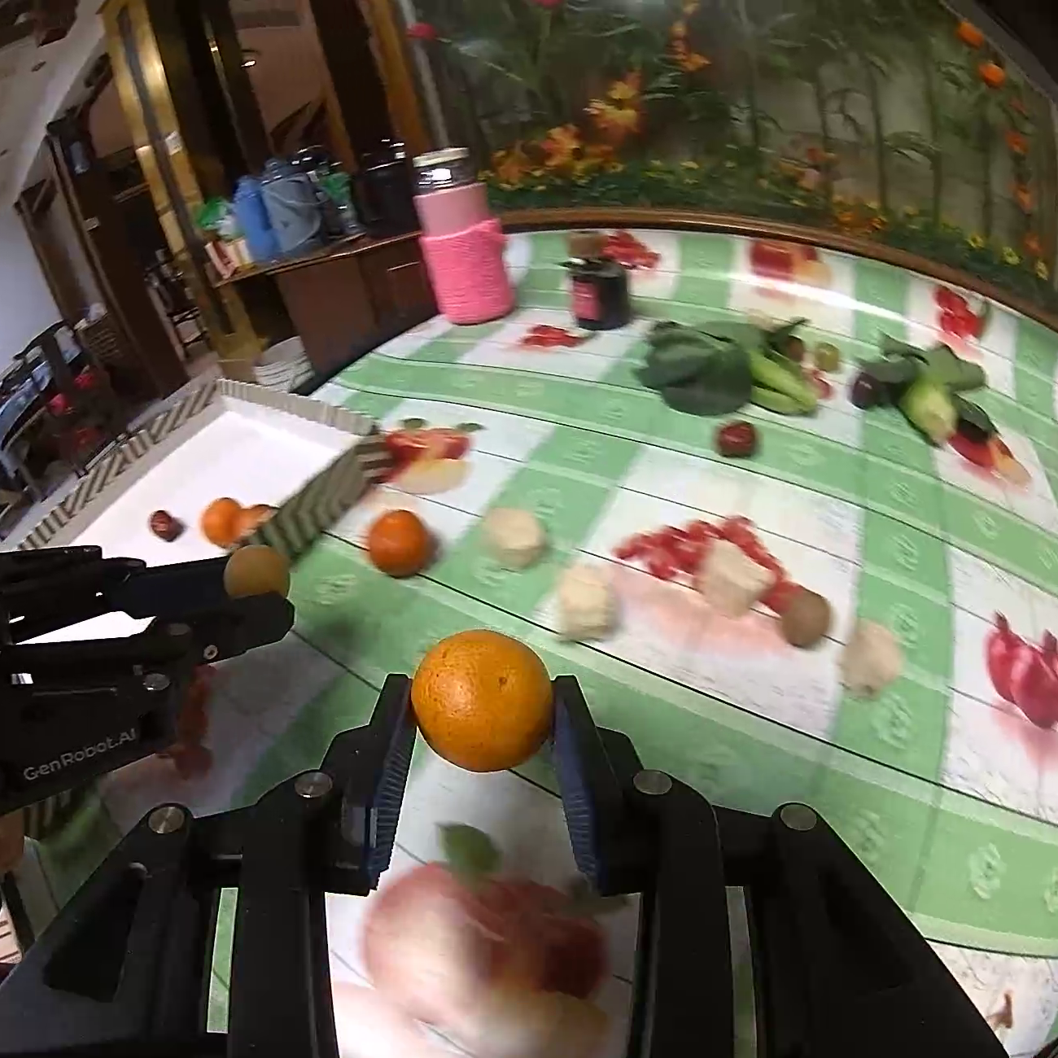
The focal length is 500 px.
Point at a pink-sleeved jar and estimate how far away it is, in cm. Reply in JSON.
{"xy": [465, 245], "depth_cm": 40.6}
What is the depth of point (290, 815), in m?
0.07
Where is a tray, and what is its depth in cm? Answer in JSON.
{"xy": [270, 440], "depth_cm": 35.8}
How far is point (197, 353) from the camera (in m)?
3.61
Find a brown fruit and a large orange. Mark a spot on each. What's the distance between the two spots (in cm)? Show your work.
Brown fruit: at (255, 572), depth ≈ 16.9 cm
Large orange: at (483, 701), depth ≈ 10.2 cm
Difference in the image plane ≈ 8.5 cm
Depth difference = 16.9 - 10.2 = 6.7 cm
Total distance = √(difference in the image plane² + depth difference²) = √(8.5² + 6.7²) = 10.8 cm
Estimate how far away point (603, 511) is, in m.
0.25
